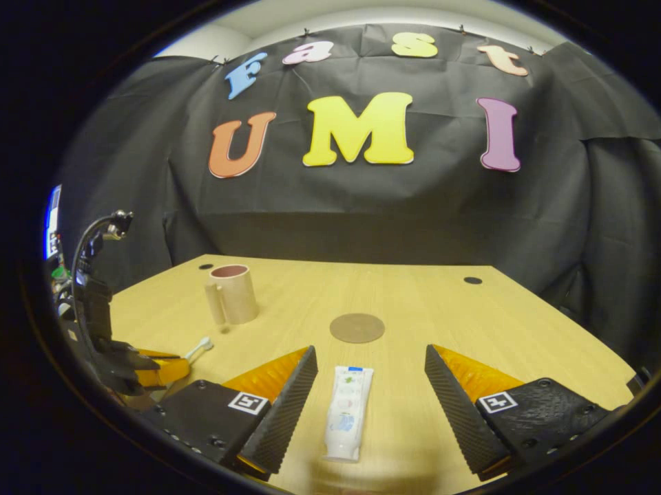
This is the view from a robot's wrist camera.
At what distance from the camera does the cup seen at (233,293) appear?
33.7 centimetres
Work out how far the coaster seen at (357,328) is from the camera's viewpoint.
33.1 centimetres
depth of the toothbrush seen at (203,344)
26.9 centimetres
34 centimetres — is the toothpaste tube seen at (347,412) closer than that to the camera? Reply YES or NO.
YES
